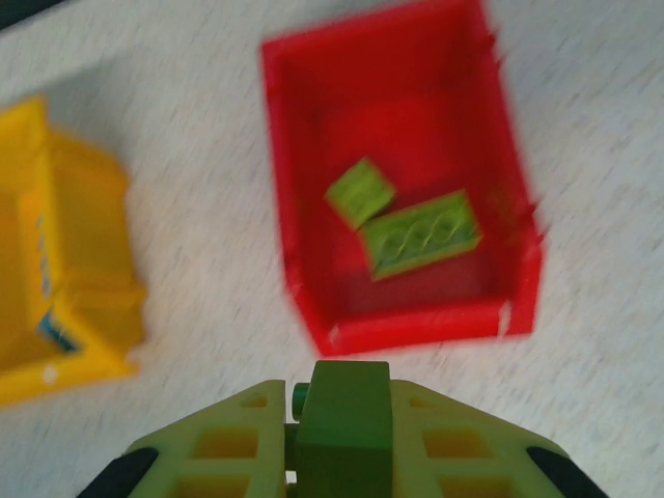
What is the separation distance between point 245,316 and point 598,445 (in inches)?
9.03

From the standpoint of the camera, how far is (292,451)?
64 millimetres

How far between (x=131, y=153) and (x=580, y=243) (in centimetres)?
33.0

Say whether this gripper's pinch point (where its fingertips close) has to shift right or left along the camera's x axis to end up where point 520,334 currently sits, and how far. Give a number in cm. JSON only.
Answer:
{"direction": "right", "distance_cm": 10.0}

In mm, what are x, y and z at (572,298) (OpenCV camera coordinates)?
(144, 27, 244)

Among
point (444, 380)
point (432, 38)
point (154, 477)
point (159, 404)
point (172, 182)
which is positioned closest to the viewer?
point (154, 477)

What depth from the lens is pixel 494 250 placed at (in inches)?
8.91

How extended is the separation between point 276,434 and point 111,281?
232 mm

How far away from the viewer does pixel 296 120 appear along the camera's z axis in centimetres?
23.7

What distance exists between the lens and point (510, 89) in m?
0.269

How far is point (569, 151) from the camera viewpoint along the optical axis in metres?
0.256

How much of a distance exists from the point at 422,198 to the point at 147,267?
0.207 m

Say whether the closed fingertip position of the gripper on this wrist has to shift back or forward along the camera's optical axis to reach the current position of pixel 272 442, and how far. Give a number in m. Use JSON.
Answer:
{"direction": "back", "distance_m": 0.029}

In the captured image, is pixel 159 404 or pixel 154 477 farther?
pixel 159 404

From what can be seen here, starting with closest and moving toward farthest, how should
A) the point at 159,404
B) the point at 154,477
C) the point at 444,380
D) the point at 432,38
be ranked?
the point at 154,477 → the point at 432,38 → the point at 444,380 → the point at 159,404

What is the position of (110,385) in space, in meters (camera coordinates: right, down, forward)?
(-0.165, 0.098, 0.297)

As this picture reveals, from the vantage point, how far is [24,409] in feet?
1.012

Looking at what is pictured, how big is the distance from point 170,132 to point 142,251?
0.096 metres

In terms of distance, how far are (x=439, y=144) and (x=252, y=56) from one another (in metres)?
0.161

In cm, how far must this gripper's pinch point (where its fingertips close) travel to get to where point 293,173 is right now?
14.5

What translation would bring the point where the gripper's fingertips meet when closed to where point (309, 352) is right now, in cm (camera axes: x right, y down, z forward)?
(-1.7, 3.1, 17.8)

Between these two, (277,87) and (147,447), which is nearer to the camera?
(147,447)

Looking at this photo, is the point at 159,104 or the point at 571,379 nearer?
the point at 571,379

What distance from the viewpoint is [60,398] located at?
304mm

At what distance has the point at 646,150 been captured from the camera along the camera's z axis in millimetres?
247

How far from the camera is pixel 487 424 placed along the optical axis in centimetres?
6.9

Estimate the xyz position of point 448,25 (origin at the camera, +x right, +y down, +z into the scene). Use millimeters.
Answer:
(61, -121, 213)
